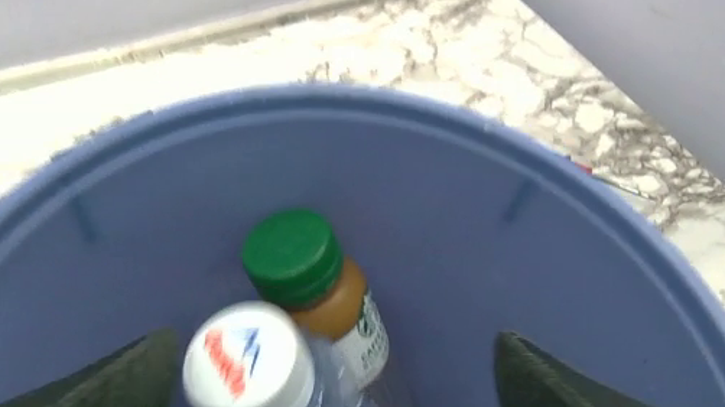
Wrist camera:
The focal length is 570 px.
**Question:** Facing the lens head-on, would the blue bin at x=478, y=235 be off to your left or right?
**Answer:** Left

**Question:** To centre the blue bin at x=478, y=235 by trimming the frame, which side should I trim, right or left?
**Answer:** Left

